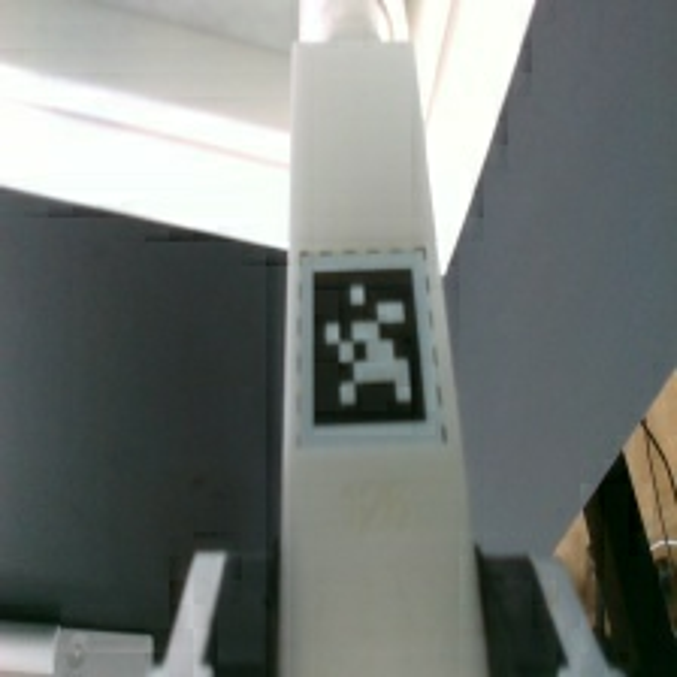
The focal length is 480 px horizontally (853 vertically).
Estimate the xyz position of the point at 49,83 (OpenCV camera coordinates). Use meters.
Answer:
(-0.087, -0.042, 0.142)

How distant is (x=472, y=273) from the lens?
229 mm

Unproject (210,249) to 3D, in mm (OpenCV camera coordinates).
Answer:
(-60, -21, 213)

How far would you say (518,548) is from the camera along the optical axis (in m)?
0.36

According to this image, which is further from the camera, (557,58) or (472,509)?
(472,509)

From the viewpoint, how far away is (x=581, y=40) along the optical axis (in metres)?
0.18

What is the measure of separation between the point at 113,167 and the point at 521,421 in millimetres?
231

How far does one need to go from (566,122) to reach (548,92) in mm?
13

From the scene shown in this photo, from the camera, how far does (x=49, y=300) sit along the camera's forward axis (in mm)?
223

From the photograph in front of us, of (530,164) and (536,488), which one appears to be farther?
(536,488)

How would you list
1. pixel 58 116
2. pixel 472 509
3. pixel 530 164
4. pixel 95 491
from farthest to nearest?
pixel 472 509, pixel 95 491, pixel 530 164, pixel 58 116

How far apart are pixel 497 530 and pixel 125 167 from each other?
0.29 metres

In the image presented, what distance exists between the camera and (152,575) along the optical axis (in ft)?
1.15

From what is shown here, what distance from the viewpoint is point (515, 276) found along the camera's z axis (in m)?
0.23

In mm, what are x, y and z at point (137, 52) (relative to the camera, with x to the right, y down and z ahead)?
(-66, -51, 154)

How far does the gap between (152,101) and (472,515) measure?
0.26 metres

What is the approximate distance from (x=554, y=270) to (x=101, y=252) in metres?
0.21

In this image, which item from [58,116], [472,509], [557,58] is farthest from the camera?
[472,509]

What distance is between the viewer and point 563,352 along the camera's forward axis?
0.26 m

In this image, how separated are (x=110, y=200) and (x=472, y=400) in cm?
19.7

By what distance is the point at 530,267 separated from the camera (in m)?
0.23

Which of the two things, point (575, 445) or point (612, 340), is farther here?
point (575, 445)

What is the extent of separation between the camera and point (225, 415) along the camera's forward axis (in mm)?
269
